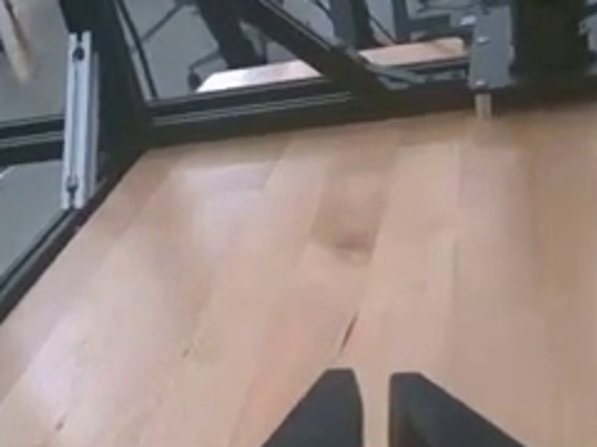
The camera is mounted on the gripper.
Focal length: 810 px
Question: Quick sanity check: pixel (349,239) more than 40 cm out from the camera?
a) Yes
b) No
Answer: a) Yes

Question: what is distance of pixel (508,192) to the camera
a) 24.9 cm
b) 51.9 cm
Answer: b) 51.9 cm

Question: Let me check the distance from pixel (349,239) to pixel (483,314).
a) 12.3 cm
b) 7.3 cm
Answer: a) 12.3 cm

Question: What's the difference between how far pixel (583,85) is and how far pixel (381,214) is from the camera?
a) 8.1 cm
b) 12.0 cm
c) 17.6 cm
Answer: a) 8.1 cm

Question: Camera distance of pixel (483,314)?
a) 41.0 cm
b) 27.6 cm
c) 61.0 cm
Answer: a) 41.0 cm

